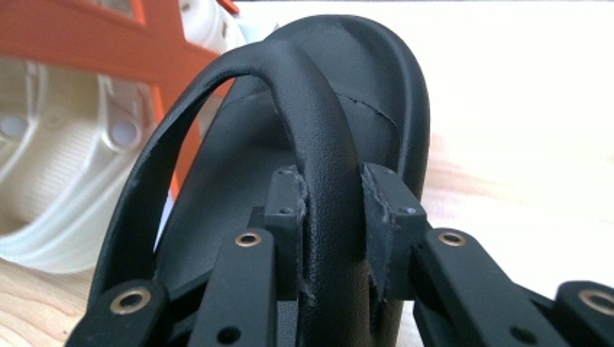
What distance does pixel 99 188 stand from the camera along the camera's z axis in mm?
192

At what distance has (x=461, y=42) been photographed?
0.838ft

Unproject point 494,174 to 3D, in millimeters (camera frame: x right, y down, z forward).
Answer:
(119, 1, 198)

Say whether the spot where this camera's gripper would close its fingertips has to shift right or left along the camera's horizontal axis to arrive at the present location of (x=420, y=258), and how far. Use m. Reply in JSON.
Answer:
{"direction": "right", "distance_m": 0.017}

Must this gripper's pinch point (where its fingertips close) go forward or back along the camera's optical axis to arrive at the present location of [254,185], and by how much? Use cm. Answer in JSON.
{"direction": "forward", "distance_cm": 5.4}

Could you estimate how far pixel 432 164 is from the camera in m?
0.211

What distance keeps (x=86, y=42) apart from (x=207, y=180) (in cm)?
8.5

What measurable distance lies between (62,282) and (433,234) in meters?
0.273

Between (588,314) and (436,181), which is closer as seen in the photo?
(588,314)

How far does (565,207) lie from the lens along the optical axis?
0.179m

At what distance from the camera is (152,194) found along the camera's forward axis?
0.178 m

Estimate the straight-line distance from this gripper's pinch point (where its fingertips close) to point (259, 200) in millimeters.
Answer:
60

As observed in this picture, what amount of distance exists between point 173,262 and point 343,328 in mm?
121

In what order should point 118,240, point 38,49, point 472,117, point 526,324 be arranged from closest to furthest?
point 526,324, point 38,49, point 118,240, point 472,117

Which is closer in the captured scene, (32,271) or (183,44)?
(183,44)

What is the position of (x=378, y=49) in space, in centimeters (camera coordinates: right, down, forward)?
(3.8, -6.6, 16.7)

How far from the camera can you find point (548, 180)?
0.617 ft

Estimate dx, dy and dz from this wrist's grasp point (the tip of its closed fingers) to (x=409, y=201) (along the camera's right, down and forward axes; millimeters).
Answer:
(17, 1, -34)

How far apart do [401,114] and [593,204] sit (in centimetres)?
12.9

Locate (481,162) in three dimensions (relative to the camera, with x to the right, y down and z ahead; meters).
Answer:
(0.113, -0.007, 0.203)

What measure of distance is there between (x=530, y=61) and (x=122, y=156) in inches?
11.59

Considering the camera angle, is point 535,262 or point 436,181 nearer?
point 535,262

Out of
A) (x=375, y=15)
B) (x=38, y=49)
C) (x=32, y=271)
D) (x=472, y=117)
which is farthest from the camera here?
(x=375, y=15)

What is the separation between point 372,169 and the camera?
95mm

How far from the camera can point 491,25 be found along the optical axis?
25.7 cm

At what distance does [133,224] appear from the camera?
17.3 centimetres

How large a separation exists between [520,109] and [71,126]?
1.067 ft
